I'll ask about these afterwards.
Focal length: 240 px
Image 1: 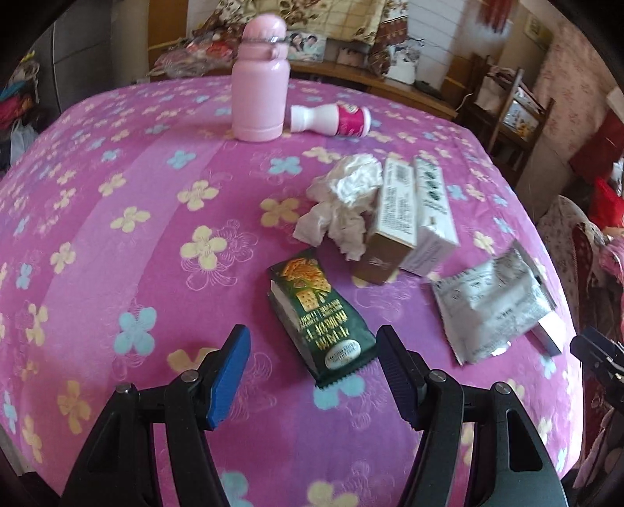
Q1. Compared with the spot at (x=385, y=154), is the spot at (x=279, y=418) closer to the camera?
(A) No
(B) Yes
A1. B

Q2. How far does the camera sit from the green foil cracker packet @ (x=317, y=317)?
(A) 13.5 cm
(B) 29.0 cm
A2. A

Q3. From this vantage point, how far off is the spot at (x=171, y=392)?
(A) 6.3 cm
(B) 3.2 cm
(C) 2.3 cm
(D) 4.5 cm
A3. A

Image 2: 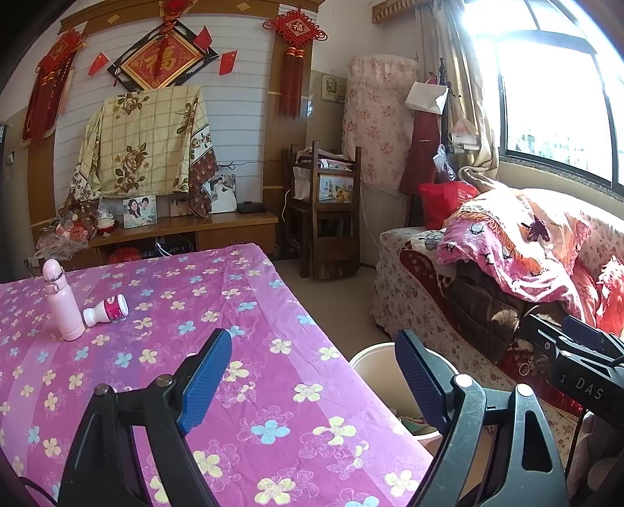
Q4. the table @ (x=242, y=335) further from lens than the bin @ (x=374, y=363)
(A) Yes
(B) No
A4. B

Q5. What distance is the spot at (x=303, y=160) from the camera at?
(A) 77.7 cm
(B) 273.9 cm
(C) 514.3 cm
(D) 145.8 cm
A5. D

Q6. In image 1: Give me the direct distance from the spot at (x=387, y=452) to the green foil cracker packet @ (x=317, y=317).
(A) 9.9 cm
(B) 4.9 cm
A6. A

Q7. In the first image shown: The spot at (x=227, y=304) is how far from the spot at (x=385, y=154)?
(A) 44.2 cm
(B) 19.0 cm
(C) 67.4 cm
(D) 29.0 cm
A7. D

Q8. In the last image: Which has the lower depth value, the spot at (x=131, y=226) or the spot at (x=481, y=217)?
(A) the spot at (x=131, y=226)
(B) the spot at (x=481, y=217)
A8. B

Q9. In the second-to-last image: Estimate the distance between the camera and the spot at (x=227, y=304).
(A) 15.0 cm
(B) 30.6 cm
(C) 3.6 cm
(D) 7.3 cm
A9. A

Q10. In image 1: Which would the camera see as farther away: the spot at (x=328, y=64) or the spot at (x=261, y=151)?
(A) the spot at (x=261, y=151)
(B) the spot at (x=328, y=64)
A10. B

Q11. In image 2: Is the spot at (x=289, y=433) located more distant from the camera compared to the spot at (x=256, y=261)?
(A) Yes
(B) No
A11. B

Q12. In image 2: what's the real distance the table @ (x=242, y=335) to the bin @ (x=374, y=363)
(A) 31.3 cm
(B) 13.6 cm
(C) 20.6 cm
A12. A

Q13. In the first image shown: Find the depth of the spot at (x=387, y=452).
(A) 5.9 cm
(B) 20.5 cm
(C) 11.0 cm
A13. C

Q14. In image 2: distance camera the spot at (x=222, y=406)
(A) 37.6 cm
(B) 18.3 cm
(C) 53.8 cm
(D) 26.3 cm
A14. D

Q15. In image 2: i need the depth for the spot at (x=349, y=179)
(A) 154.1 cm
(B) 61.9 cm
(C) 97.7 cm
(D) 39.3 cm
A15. A

